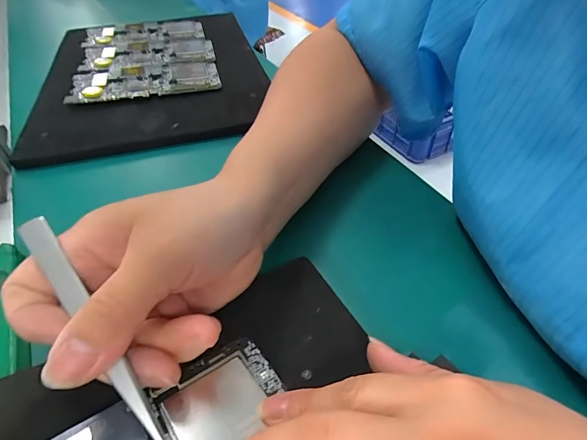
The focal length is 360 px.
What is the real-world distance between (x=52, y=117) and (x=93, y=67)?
93mm

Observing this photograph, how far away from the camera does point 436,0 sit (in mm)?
222

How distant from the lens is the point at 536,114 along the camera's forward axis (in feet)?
0.62

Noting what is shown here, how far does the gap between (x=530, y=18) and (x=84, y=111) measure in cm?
36.6

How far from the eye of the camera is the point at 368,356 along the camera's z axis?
0.594 ft

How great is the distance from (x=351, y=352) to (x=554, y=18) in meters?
0.19

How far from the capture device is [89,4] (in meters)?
0.65

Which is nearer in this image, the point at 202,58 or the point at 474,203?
the point at 474,203

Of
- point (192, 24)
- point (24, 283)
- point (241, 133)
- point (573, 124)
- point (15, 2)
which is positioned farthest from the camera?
point (15, 2)

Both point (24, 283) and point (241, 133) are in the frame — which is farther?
point (241, 133)

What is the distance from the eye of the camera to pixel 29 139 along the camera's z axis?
32.4cm

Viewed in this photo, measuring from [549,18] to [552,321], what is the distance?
0.15 metres

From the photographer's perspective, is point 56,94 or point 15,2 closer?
point 56,94

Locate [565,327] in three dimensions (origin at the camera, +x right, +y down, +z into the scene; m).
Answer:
(0.135, 0.053, 0.181)

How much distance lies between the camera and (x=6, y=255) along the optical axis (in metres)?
0.23

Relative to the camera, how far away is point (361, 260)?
0.26 metres

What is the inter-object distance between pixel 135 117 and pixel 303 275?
0.778ft

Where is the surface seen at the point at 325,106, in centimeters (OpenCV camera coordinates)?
(2.4, -8.5, 27.1)

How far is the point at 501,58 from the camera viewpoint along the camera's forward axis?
0.19 m

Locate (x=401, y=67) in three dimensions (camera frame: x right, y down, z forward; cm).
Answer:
(7.9, -11.2, 26.7)

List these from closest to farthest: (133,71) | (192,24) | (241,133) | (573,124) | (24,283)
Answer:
(24,283)
(573,124)
(241,133)
(133,71)
(192,24)

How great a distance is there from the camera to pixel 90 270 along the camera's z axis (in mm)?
158

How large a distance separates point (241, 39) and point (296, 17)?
196.9cm
